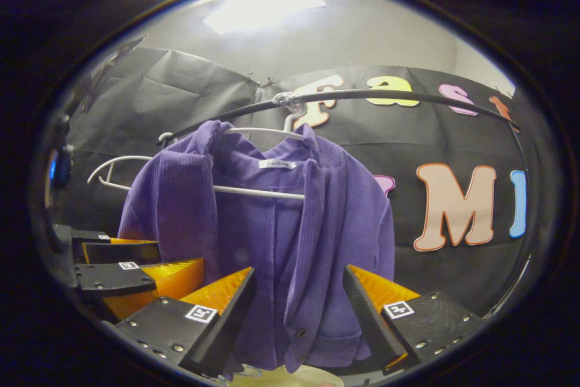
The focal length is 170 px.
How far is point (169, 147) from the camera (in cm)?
15.6
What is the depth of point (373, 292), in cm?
8.9
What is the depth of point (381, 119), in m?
0.523
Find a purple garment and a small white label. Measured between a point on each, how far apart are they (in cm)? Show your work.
Purple garment: pixel (238, 238), depth ≈ 19.3 cm
Small white label: pixel (271, 163), depth ≈ 21.6 cm
Gap in the image plane ≈ 11.3 cm
Depth gap = 21.6 − 19.3 = 2.3 cm
Distance = √(gap in the image plane² + depth gap²) = √(11.3² + 2.3²) = 11.5 cm
